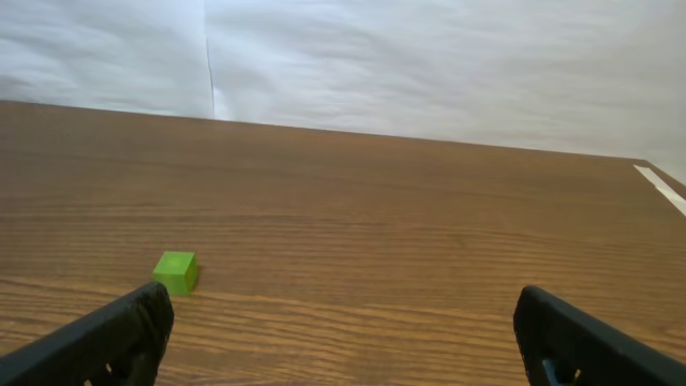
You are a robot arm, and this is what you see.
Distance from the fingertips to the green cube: 24 cm.
